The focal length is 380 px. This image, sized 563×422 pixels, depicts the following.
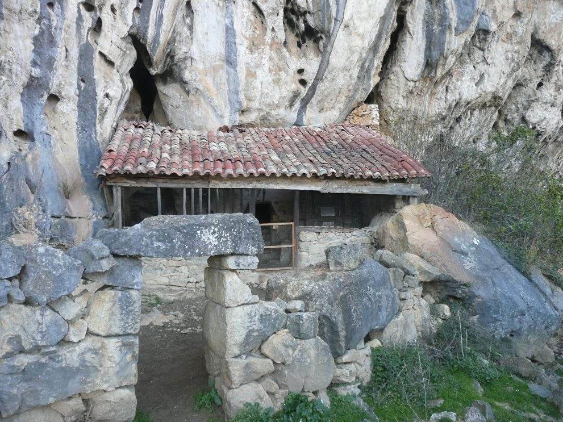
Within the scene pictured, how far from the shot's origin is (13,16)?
230 inches

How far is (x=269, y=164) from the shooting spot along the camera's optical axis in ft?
26.6

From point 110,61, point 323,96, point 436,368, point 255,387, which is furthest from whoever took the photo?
point 323,96

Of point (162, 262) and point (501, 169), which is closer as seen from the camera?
point (162, 262)

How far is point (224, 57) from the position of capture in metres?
9.52

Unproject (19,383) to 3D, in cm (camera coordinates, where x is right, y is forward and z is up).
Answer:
(-191, 275, -126)

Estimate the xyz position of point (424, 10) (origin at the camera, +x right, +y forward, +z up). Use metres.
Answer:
(4.00, 10.74, 5.63)

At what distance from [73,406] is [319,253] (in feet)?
21.7

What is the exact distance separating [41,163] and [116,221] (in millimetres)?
1606

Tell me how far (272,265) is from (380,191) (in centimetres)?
346

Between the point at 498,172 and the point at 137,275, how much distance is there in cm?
1025

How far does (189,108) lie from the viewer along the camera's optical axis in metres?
9.84

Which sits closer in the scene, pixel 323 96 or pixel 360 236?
pixel 360 236

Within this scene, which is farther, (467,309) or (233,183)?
(233,183)

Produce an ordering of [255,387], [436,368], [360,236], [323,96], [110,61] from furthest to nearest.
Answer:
[323,96], [360,236], [110,61], [436,368], [255,387]

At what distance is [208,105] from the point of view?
9869 mm

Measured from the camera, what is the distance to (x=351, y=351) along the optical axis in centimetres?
458

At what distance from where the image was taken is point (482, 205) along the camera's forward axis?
32.3 ft

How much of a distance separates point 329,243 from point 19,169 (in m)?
6.37

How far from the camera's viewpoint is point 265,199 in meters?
11.6

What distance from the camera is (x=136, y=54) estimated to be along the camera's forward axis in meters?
8.39

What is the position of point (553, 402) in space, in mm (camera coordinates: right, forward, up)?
(3575, 5022, -2523)

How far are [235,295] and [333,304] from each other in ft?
4.34
